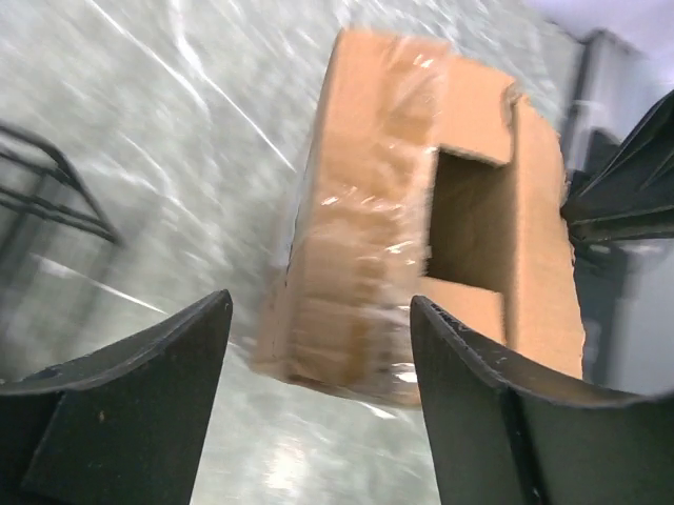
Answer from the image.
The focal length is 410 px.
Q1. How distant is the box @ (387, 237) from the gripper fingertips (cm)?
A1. 4.1 centimeters.

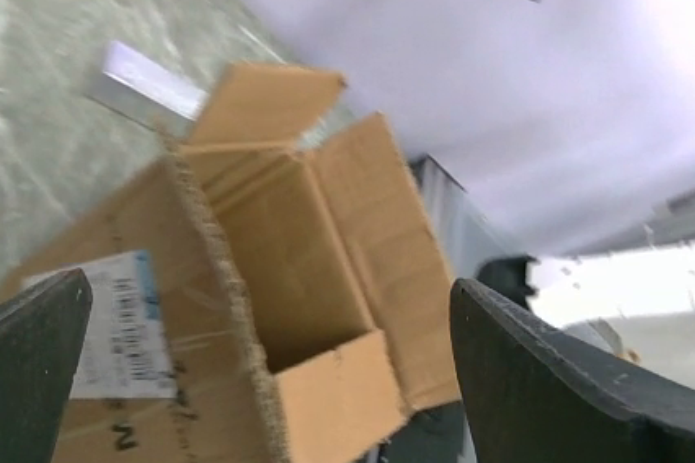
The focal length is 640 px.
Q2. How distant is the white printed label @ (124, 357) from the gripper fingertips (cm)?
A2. 20.4 centimeters.

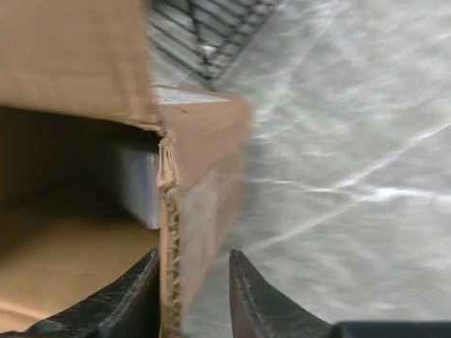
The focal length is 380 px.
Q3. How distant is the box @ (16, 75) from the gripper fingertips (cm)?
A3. 9.1 centimeters.

